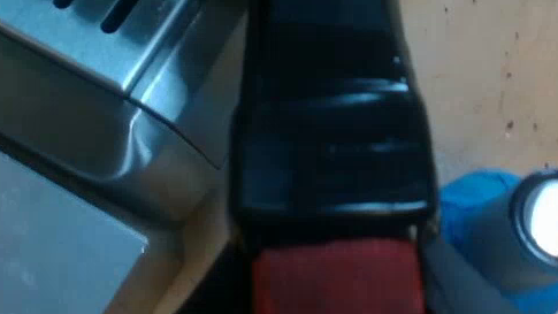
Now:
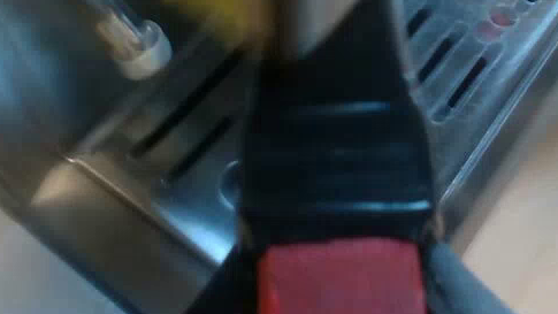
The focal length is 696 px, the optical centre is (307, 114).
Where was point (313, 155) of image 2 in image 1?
moved
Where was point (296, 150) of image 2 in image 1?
moved
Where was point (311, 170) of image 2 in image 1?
moved
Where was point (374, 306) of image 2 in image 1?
moved
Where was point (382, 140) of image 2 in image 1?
moved
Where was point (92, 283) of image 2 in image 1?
out of view
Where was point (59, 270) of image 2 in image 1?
out of view
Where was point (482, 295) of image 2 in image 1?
on the gripper
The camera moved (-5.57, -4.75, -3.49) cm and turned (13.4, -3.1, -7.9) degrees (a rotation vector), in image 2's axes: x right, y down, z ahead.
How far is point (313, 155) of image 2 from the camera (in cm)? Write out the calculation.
In image 1: it moved, so can't triangulate
Depth ~ 8.7 cm
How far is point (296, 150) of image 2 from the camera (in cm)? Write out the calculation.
In image 1: it moved, so can't triangulate
Depth ~ 8.7 cm
